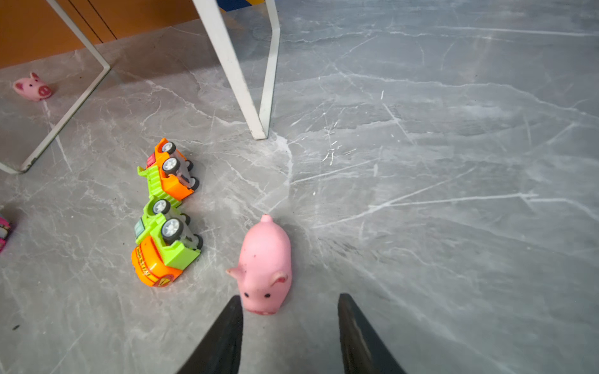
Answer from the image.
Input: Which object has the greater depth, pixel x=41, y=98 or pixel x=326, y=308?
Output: Pixel x=41, y=98
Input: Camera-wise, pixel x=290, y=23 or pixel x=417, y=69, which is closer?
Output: Pixel x=417, y=69
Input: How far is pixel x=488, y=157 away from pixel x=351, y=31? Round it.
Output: Roughly 8 inches
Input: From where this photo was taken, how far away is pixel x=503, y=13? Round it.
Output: Roughly 10 inches
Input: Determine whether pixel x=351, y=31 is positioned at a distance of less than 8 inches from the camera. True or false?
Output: False
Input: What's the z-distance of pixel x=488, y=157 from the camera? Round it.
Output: Roughly 6 inches
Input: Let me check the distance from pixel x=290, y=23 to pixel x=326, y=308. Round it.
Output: Roughly 14 inches
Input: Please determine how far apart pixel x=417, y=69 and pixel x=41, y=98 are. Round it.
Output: Roughly 21 inches
